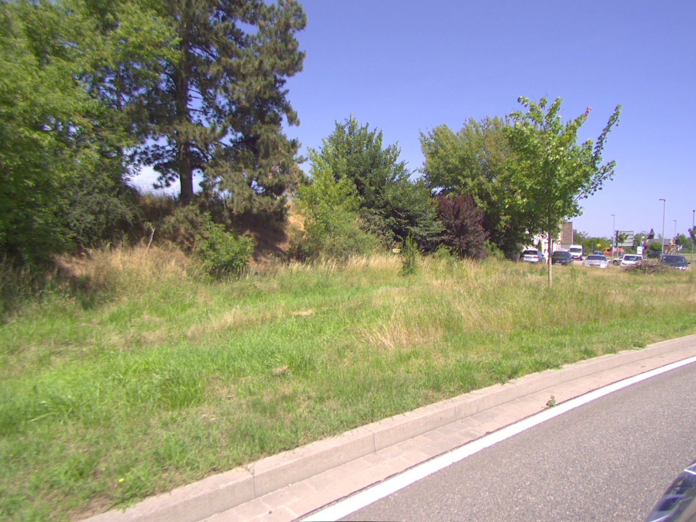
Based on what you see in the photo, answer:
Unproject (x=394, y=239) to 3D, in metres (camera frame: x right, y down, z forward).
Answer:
(2.64, -1.20, 24.60)

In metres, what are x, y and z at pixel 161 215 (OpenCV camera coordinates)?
(-6.17, -1.47, 14.34)

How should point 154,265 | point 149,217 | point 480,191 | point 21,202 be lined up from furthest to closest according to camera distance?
point 480,191
point 149,217
point 154,265
point 21,202

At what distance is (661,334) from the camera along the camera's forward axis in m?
7.53

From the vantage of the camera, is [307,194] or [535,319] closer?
[535,319]

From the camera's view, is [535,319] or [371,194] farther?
[371,194]

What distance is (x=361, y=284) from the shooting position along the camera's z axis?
47.4 feet

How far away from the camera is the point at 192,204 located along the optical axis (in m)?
13.3

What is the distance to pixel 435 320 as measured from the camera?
6.99 meters

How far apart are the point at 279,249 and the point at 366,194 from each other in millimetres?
8618

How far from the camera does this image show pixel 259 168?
14345 millimetres

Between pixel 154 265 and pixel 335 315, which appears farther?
pixel 154 265

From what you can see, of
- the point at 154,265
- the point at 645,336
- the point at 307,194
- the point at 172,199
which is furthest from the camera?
the point at 307,194

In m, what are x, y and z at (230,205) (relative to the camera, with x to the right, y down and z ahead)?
(-3.60, -1.63, 13.28)

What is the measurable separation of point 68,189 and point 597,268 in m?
29.7

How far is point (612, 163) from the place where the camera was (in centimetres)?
1132

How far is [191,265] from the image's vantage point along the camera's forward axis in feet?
38.3

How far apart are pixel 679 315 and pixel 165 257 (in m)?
13.5

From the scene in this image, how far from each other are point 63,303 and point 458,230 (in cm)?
2318

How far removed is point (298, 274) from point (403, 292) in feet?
12.7

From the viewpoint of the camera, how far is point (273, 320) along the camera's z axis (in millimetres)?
7549

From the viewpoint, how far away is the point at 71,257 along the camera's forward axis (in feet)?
35.7

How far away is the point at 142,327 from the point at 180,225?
6.34m
